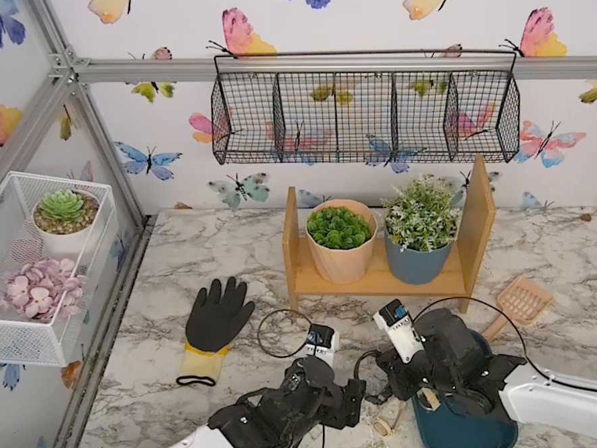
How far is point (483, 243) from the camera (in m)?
0.887
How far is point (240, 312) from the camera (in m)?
1.015
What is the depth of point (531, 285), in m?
1.106
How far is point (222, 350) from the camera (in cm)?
99.1
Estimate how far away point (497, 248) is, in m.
1.170
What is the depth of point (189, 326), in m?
1.012
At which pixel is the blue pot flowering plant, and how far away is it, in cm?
(421, 219), 90.2 cm
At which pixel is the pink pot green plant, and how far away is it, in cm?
(341, 234), 93.0 cm
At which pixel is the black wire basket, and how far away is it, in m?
(468, 107), 0.996 m
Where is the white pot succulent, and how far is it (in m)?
(63, 221), 0.725 m
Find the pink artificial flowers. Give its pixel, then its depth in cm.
(47, 288), 63.9 cm
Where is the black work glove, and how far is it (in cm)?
(216, 311), 103.6 cm
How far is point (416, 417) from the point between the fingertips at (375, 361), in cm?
11.6
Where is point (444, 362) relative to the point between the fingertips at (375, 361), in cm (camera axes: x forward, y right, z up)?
-17.6, 8.9, 3.1
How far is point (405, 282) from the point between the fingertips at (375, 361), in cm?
20.4
